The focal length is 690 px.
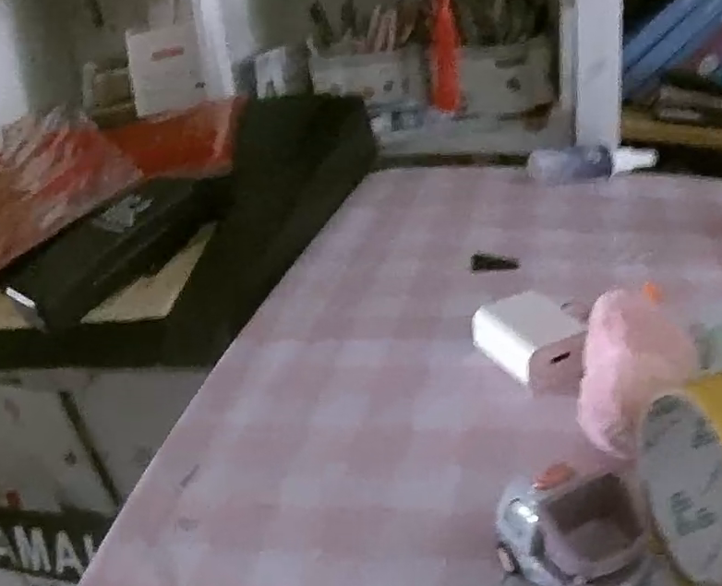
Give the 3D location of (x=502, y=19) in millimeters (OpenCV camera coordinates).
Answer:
(154, -339, 785)

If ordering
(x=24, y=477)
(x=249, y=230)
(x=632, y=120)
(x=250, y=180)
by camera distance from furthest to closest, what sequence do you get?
(x=24, y=477), (x=632, y=120), (x=250, y=180), (x=249, y=230)

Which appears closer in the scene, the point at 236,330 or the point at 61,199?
the point at 236,330

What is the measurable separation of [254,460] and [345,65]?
61.1 cm

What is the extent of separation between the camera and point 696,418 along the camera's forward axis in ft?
0.66

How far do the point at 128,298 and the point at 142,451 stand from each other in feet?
2.37

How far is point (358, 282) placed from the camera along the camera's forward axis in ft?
1.57

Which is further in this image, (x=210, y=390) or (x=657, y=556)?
(x=210, y=390)

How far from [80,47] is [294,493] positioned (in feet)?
3.28

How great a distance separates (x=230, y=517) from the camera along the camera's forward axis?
0.986 feet

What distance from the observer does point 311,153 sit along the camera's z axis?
0.61 meters

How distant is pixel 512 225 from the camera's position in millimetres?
532

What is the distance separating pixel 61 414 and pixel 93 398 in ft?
0.28

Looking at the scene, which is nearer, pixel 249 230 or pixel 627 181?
pixel 249 230

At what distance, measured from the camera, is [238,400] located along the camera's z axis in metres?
0.38

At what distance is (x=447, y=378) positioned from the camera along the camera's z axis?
366 mm

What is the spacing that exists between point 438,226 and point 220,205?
176 mm

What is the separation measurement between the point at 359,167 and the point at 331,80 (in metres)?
0.22

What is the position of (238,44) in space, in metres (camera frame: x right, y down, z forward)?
(-0.160, -0.311, 0.813)

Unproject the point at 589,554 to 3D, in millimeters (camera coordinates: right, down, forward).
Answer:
(76, 87, 210)

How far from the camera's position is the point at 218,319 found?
45.7cm

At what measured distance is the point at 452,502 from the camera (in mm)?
286

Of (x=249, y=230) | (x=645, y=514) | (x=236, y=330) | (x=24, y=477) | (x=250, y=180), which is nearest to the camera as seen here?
(x=645, y=514)
